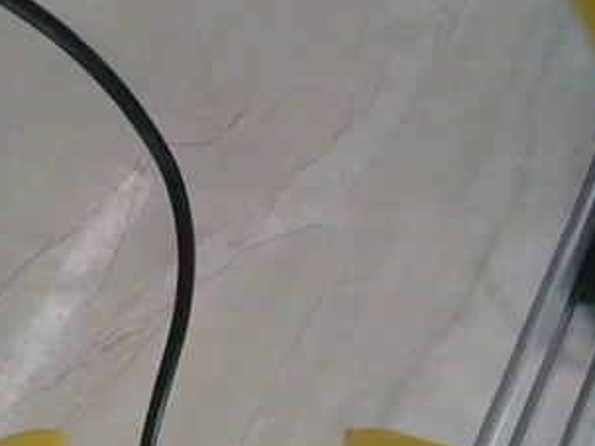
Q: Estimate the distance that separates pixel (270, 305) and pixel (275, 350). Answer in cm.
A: About 1.3 centimetres, straight-line.
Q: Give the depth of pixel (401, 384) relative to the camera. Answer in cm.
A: Roughly 24.9 centimetres from the viewpoint.
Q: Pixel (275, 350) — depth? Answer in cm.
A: Estimated at 21.5 centimetres.
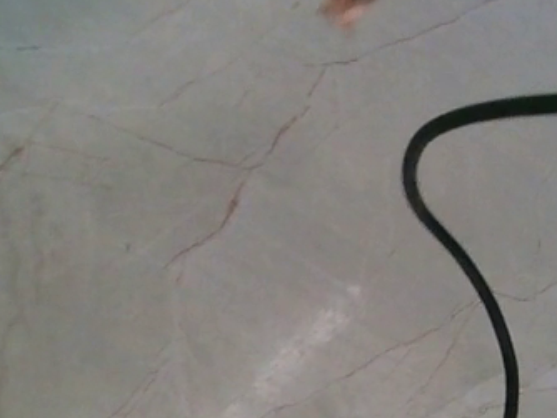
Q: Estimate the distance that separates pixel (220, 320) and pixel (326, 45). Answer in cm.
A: About 7.8 centimetres, straight-line.
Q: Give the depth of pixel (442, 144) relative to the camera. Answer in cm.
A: Roughly 19.5 centimetres from the viewpoint.
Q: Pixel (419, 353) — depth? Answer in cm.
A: Estimated at 19.4 centimetres.
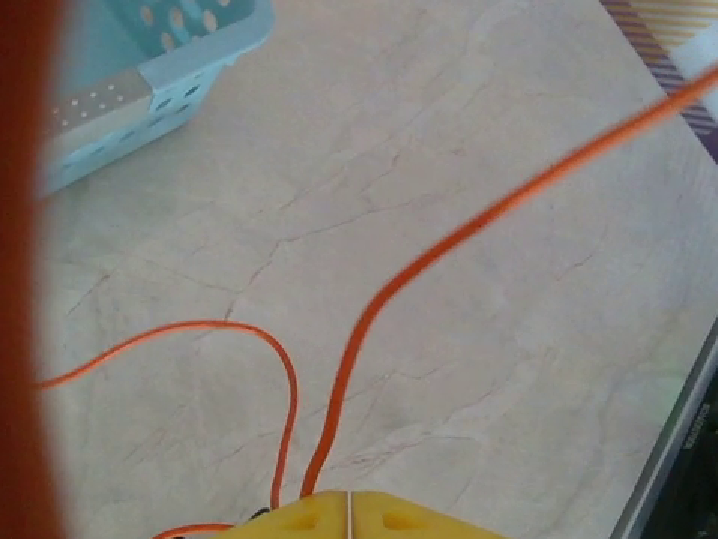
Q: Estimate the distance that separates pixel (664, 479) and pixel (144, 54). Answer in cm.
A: About 38.6 centimetres, straight-line.
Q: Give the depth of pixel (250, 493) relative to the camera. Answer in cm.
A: Roughly 24.2 centimetres from the viewpoint.
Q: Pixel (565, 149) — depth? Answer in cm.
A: Estimated at 42.6 centimetres.
